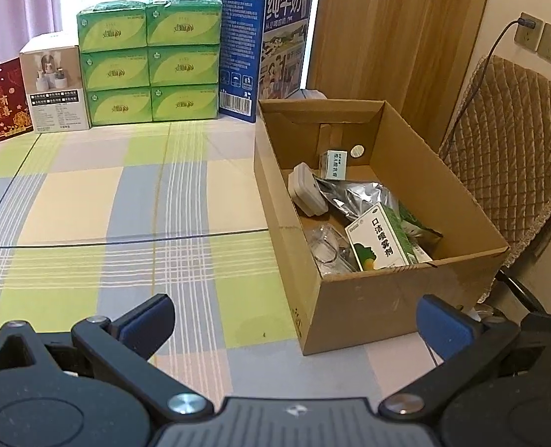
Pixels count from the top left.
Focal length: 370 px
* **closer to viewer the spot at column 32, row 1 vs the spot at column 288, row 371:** the spot at column 288, row 371
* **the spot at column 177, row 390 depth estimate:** 7 cm
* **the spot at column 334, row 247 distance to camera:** 42 cm
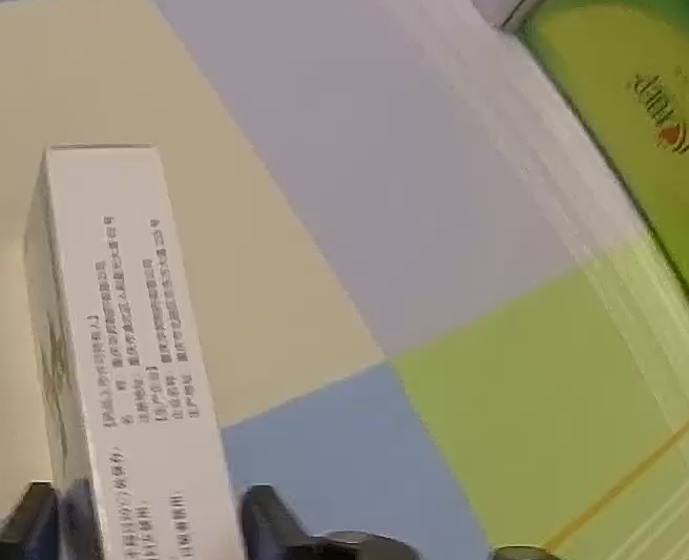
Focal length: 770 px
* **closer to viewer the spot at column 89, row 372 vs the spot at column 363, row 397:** the spot at column 89, row 372
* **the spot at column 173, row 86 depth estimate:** 23 cm
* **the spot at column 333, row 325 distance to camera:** 21 cm
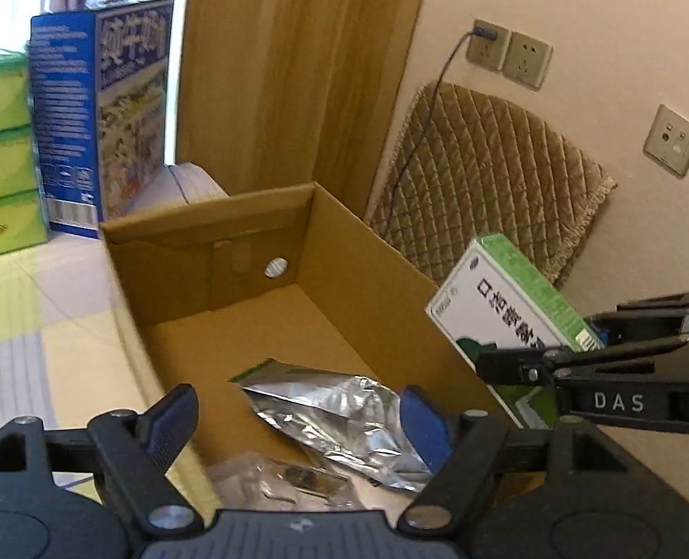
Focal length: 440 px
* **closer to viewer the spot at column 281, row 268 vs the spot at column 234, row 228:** the spot at column 234, row 228
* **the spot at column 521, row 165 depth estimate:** 69 cm
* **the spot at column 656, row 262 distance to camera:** 59 cm
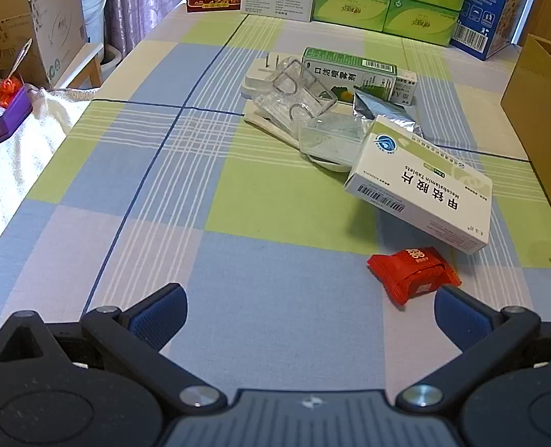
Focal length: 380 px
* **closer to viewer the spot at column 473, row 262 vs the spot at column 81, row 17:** the spot at column 473, row 262
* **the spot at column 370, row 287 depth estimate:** 24 cm
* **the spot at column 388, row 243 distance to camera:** 27 cm
